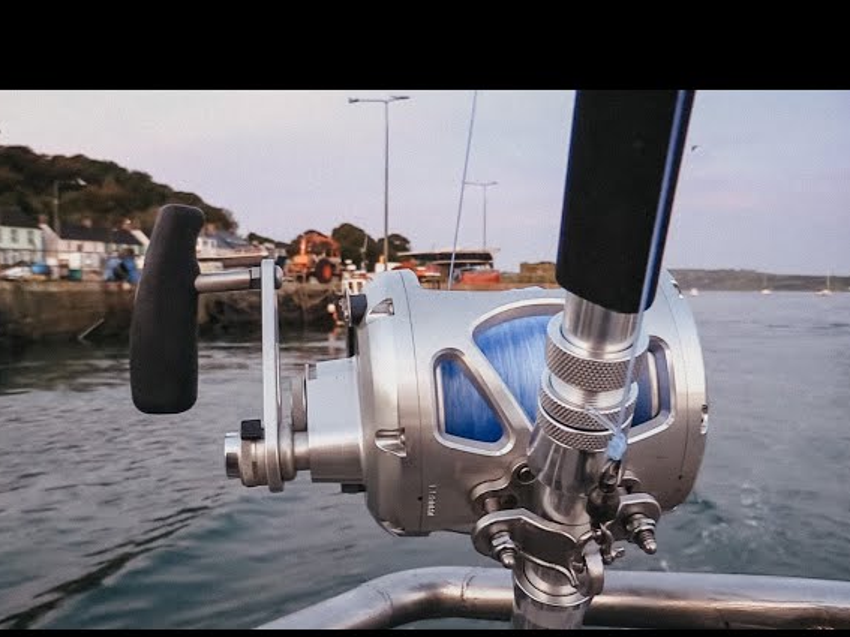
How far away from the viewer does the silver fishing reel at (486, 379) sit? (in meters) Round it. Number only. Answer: 0.45
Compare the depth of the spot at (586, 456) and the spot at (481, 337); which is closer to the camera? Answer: spot at (586, 456)
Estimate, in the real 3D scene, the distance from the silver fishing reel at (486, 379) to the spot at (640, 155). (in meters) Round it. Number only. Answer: 0.15
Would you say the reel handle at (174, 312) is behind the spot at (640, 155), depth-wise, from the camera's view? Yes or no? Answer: yes
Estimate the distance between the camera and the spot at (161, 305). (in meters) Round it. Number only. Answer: 0.45
